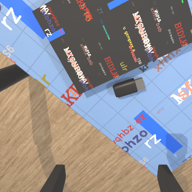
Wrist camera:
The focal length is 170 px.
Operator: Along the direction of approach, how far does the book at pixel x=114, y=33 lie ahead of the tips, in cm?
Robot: Still 17.9 cm.
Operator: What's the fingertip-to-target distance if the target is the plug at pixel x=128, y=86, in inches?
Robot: That's about 7.5 in.
